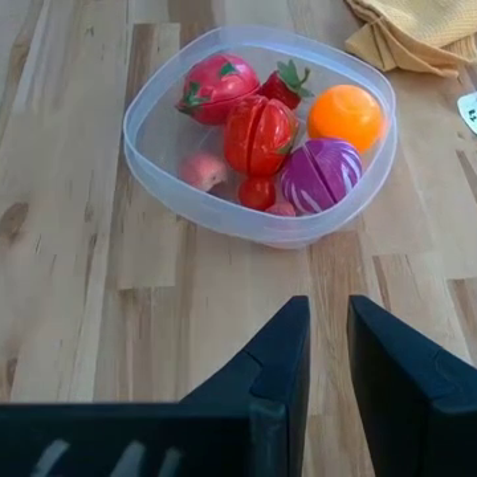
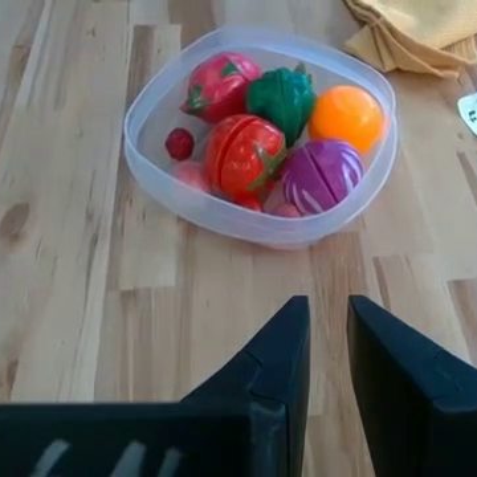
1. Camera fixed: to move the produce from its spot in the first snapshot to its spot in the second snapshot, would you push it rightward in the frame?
no
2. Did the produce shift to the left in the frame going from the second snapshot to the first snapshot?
no
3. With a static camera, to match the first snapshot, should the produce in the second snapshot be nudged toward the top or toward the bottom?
toward the bottom
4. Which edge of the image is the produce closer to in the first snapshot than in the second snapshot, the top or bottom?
bottom
